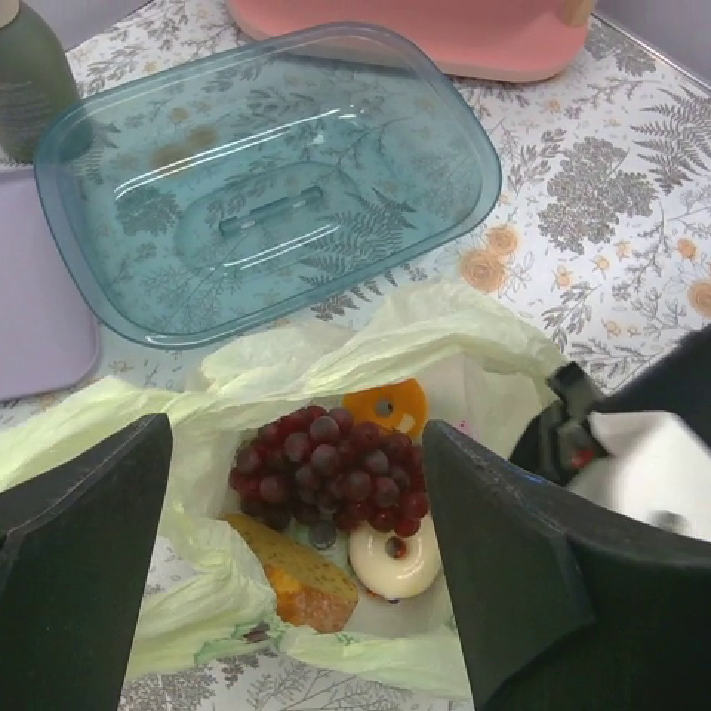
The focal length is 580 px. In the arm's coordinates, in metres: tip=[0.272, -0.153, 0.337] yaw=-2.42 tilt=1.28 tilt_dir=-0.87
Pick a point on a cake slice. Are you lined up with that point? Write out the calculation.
Cake slice: pixel (295, 578)
Where the gripper would land if it went straight down: (268, 542)
Offset right in the image ≈ 0.019 m
Offset up in the image ≈ -0.024 m
Image right, in the arm's axes = (cos(yaw), sin(yaw)) = (cos(-2.42), sin(-2.42)) = (-0.751, -0.661)
Image up, in the arm's axes = (-sin(yaw), cos(yaw)) = (0.661, -0.751)
Move = offset right × image right + offset up × image up = 0.019 × (-0.751, -0.661) + (-0.024) × (0.661, -0.751) = (-0.030, 0.005) m
Target = tip + move = (0.272, -0.153) + (-0.030, 0.005) = (0.242, -0.148) m
Length of the move = √((-0.030)² + 0.005²) = 0.030 m
Lined up (within 0.02 m)? 0.030 ≥ 0.02, so no
